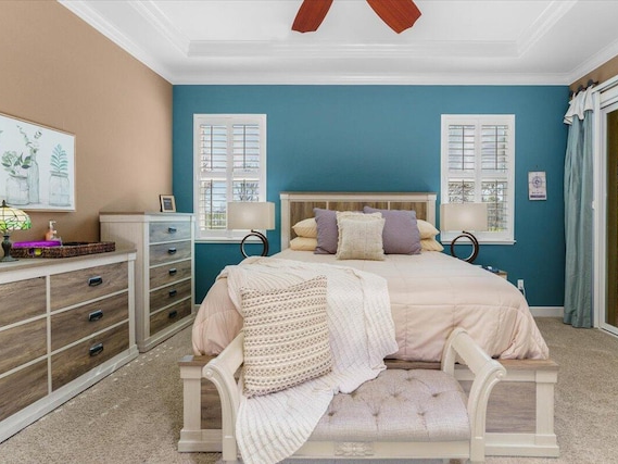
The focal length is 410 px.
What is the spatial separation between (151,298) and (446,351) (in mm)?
2543

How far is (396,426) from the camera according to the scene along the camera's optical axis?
4.96 feet

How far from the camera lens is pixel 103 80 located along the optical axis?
3.49 metres

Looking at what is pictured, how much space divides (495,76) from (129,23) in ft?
12.4

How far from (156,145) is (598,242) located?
15.4 feet

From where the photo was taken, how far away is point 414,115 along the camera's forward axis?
15.2ft

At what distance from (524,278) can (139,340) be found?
4.05 metres

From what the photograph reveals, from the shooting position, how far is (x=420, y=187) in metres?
4.65

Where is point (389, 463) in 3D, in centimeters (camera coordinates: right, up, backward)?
(35, -102, -179)

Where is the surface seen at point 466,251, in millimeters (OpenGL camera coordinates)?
(1804, -223, -4660)

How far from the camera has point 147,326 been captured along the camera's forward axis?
3.42m

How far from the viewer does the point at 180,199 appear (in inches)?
189

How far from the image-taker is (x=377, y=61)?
425 cm

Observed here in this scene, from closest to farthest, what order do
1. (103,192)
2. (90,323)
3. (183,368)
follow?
1. (183,368)
2. (90,323)
3. (103,192)

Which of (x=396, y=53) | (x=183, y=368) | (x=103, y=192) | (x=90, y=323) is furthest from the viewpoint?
(x=396, y=53)

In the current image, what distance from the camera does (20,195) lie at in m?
2.57

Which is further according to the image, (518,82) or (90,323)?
(518,82)

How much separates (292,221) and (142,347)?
78.4 inches

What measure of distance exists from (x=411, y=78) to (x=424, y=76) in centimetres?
15

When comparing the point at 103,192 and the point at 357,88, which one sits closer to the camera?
the point at 103,192

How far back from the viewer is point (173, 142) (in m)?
4.78

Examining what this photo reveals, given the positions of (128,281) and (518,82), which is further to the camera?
(518,82)

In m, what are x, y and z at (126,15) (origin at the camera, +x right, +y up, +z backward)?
(-1.48, 1.76, -3.33)
